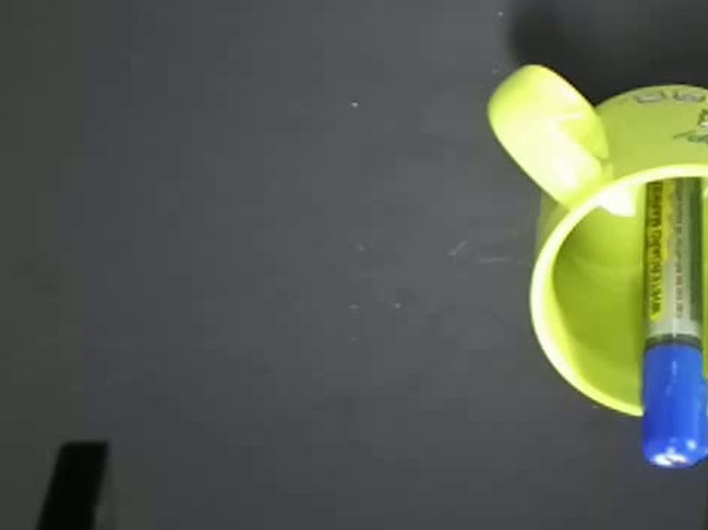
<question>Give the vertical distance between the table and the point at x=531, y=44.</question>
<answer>Approximately 0.0 in.</answer>
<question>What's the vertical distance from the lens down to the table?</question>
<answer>Approximately 17.0 in.</answer>
